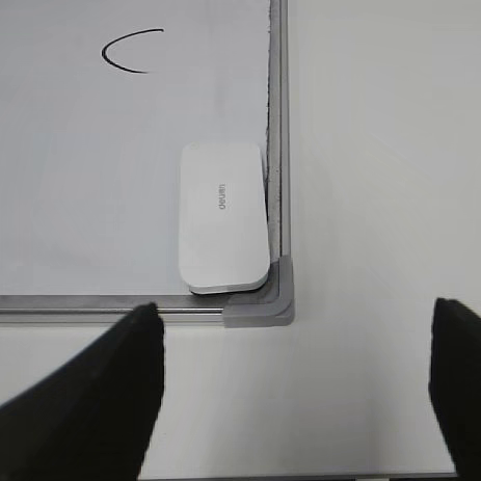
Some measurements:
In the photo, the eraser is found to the left of the gripper.
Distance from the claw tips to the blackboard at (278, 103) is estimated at 0.368m.
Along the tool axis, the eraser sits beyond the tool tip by 0.249m.
